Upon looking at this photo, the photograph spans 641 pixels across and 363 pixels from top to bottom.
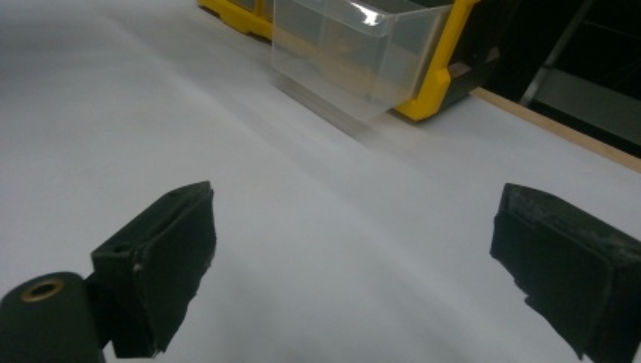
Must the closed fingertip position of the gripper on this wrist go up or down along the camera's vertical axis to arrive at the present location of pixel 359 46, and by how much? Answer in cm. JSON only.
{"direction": "up", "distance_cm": 9.9}

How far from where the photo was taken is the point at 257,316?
15.0cm

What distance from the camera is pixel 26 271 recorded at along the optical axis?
0.487 ft

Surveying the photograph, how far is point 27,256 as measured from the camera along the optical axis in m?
0.154

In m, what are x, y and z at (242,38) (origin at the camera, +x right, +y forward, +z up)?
(-0.098, 0.414, 0.180)

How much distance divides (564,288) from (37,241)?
21.1 centimetres

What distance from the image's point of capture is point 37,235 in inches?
6.41

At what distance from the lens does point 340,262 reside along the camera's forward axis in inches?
7.13

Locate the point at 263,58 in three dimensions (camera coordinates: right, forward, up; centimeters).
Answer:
(-6.4, 37.7, 14.1)

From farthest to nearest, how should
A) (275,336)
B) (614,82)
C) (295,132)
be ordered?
1. (614,82)
2. (295,132)
3. (275,336)

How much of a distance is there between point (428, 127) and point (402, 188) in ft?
0.346

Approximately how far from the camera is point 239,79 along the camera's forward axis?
32.8 centimetres

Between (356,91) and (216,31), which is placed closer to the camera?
(356,91)

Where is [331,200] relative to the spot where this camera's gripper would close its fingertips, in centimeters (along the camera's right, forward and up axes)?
(-0.1, 10.5, -0.6)

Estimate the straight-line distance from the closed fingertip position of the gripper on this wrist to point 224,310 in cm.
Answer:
8.3

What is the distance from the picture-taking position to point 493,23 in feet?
0.991

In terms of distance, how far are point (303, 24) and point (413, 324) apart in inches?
8.70

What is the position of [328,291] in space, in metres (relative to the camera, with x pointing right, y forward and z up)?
(0.004, 0.166, -0.056)

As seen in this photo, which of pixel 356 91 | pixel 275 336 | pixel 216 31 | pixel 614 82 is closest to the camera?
pixel 275 336

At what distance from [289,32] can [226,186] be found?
0.469 ft

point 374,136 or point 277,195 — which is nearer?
point 277,195

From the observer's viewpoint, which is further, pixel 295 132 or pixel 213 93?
pixel 213 93

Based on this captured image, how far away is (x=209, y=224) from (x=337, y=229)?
0.126 metres

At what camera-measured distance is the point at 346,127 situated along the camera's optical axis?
29.2 cm

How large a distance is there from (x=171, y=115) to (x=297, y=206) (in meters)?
0.134

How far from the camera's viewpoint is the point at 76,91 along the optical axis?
26.3 centimetres

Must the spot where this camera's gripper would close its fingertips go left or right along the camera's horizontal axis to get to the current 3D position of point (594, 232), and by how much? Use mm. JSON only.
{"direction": "right", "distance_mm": 43}
